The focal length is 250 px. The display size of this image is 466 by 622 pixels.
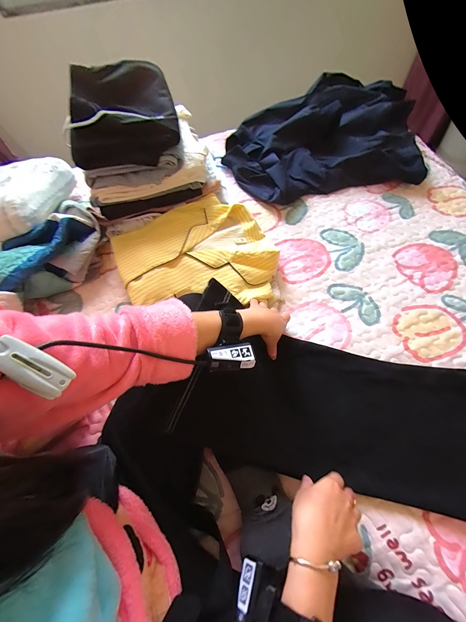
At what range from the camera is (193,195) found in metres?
0.65

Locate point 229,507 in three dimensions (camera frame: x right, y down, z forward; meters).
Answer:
(-0.007, 0.336, 0.426)

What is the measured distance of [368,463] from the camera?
0.41 metres

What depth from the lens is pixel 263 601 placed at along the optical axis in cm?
24.8

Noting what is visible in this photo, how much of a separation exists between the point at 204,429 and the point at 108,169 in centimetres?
55.9

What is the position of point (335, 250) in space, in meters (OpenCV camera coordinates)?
(0.261, -0.155, 0.632)

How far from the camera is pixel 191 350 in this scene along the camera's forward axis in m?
0.33

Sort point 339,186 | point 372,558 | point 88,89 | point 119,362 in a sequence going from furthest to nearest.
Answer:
point 339,186 > point 88,89 > point 372,558 > point 119,362

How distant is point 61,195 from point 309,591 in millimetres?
870

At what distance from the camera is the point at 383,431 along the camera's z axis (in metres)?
0.43

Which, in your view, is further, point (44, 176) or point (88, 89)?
point (44, 176)

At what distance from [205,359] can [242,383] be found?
14.6cm

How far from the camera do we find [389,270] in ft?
1.95

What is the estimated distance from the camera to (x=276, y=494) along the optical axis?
1.291 feet

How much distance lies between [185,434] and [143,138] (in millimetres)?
570

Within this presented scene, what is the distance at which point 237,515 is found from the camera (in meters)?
0.42

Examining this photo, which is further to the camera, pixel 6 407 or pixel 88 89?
pixel 88 89

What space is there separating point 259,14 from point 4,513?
5.811ft

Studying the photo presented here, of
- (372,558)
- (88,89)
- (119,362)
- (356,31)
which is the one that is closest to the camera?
(119,362)

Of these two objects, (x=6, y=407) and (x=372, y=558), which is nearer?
(x=6, y=407)

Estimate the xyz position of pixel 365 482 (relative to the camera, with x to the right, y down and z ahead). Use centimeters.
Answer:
(21.6, 28.1, 40.7)

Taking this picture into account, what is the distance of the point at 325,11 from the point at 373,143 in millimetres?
1074

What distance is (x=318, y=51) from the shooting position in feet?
4.60
